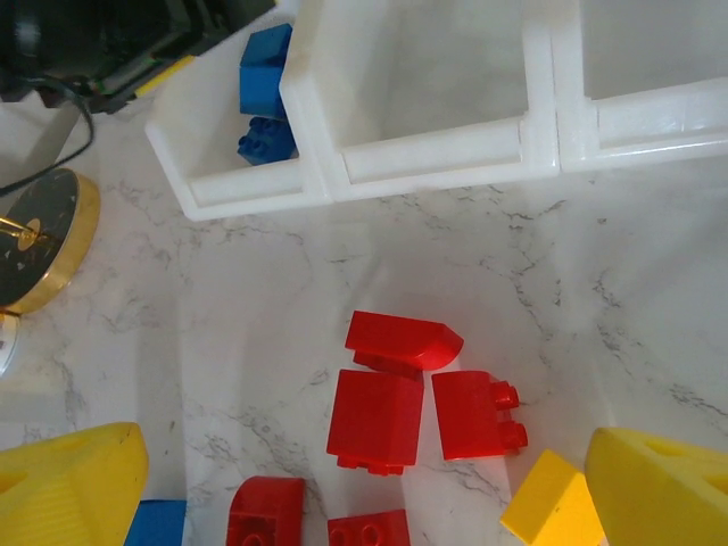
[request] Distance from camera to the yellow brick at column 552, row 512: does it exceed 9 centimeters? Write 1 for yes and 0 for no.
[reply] 1
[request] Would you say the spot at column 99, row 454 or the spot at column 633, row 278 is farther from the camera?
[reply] spot at column 633, row 278
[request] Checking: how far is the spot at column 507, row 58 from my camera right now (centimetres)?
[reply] 26.5
